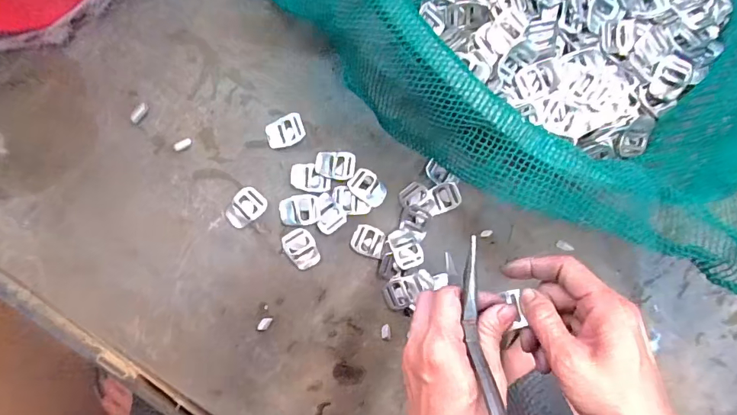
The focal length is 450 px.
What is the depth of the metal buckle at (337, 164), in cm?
44.6
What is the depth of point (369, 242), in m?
0.443
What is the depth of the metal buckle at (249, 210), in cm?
43.7
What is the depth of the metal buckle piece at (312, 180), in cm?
44.3
